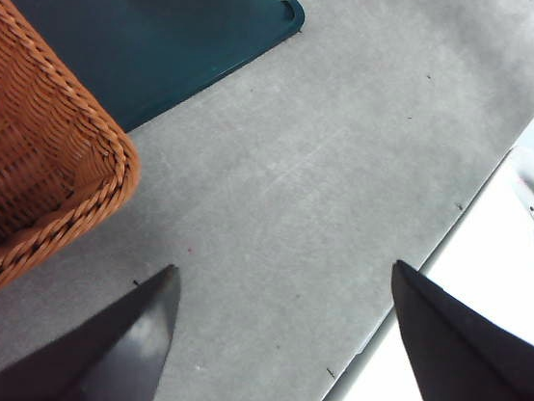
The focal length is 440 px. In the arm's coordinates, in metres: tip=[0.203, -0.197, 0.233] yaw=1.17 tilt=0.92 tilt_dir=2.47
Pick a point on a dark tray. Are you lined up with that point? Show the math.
Dark tray: at (146, 27)
Where the gripper would land, going straight down: (187, 360)
Gap right in the picture ≈ -0.068 m
Gap up in the picture ≈ 0.266 m
Picture right, in the arm's axes = (cos(yaw), sin(yaw)) = (cos(1.17), sin(1.17)) = (0.390, 0.921)
Picture up, in the arm's axes = (-sin(yaw), cos(yaw)) = (-0.921, 0.390)
Move = gap right × picture right + gap up × picture up = -0.068 × (0.390, 0.921) + 0.266 × (-0.921, 0.390) = (-0.272, 0.041) m
Target = tip + move = (0.203, -0.197) + (-0.272, 0.041) = (-0.069, -0.156) m
Length of the move = √((-0.272)² + 0.041²) = 0.275 m
Lined up (within 0.02 m)? 0.275 ≥ 0.02, so no
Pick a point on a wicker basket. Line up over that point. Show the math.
Wicker basket: at (61, 162)
Where the gripper would land, going straight down: (187, 360)
Gap right in the picture ≈ -0.103 m
Gap up in the picture ≈ 0.120 m
Picture right, in the arm's axes = (cos(yaw), sin(yaw)) = (cos(1.17), sin(1.17)) = (0.390, 0.921)
Picture up, in the arm's axes = (-sin(yaw), cos(yaw)) = (-0.921, 0.390)
Move = gap right × picture right + gap up × picture up = -0.103 × (0.390, 0.921) + 0.120 × (-0.921, 0.390) = (-0.151, -0.048) m
Target = tip + move = (0.203, -0.197) + (-0.151, -0.048) = (0.052, -0.245) m
Length of the move = √((-0.151)² + (-0.048)²) = 0.158 m
Lined up already (within 0.02 m)? 0.158 ≥ 0.02, so no
